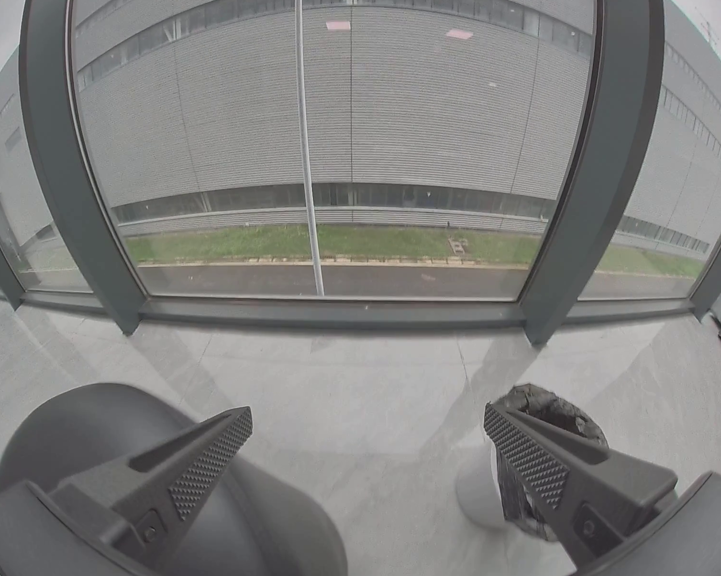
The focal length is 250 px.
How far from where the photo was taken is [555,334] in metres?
0.737

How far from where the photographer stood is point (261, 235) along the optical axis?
0.662 metres

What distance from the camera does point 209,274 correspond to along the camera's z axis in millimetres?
749

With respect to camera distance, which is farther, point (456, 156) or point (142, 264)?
point (142, 264)

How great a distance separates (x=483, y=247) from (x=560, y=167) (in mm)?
315

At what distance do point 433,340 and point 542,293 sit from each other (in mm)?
380

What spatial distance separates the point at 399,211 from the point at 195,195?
551 mm

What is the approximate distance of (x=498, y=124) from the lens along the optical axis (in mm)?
459

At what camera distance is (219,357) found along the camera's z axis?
0.681 m

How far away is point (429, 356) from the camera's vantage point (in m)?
0.698

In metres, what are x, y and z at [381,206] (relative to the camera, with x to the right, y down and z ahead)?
(0.053, -0.206, 0.610)

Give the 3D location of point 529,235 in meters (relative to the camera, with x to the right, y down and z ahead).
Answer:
(0.507, -0.156, 0.645)

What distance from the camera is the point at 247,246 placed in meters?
0.686

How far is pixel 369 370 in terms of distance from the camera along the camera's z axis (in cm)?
66.6

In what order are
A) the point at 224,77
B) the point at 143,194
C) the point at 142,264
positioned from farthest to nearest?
the point at 142,264, the point at 143,194, the point at 224,77

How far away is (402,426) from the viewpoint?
1.784 ft

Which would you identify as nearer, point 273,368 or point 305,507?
point 305,507

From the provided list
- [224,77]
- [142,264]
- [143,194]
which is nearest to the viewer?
[224,77]

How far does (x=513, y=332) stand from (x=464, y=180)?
532mm

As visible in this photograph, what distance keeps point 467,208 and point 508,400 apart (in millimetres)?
472

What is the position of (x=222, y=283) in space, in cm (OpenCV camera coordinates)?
(-46.4, -1.5, 77.5)

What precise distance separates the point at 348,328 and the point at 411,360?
216mm

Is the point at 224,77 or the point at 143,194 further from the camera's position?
the point at 143,194
